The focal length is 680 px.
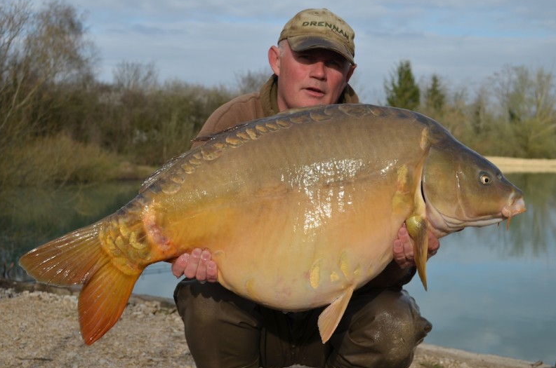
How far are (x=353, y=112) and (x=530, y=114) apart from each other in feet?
106

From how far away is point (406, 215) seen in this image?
1.94m

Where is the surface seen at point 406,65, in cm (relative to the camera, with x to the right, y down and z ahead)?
(641, -594, 3412)

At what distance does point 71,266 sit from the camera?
187 cm

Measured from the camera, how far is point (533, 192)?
17.6 m

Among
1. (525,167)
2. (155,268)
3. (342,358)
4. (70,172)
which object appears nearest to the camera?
(342,358)

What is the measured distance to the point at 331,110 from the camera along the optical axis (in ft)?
6.75

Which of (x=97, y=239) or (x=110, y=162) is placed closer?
(x=97, y=239)

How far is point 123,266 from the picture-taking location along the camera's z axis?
1.92 m

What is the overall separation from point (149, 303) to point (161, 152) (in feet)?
51.4

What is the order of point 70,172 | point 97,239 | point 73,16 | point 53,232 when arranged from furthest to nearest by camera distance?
point 73,16
point 70,172
point 53,232
point 97,239

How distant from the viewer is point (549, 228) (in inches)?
492

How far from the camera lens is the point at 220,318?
2.36m

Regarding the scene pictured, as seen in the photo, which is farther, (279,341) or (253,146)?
(279,341)

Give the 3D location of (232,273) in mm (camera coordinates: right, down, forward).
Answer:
(-132, 261, 1979)

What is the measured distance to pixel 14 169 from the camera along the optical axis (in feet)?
29.5

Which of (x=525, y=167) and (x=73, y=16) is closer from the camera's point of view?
(x=73, y=16)

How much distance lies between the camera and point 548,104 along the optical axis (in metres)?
32.2

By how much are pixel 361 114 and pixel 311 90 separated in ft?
2.05

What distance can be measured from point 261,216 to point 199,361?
762 mm

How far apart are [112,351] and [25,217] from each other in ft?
28.3

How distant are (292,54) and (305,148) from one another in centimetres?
78

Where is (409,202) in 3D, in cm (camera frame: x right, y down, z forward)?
(37, 5, 194)
